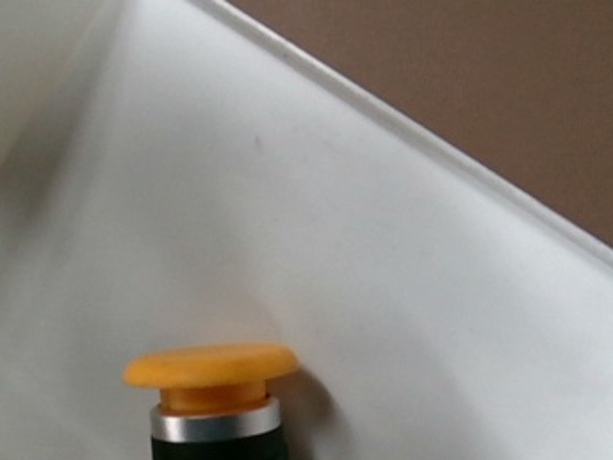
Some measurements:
- the point at [387, 2] depth estimate: 0.40 m.
- the point at [597, 314] depth estimate: 0.15 m.
- the point at [52, 350] depth estimate: 0.18 m.
- the point at [309, 352] depth estimate: 0.17 m.
- the point at [553, 362] depth estimate: 0.15 m.
